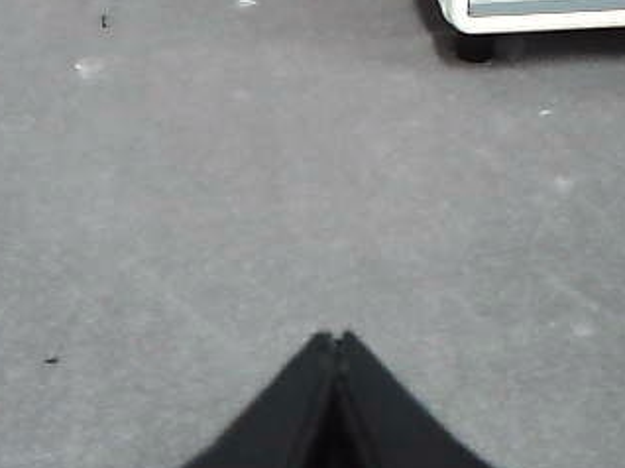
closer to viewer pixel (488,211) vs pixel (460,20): pixel (488,211)
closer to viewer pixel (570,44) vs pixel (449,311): pixel (449,311)
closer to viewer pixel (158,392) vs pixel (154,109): pixel (158,392)
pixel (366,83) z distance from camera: 40 centimetres
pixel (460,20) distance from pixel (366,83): 5 centimetres
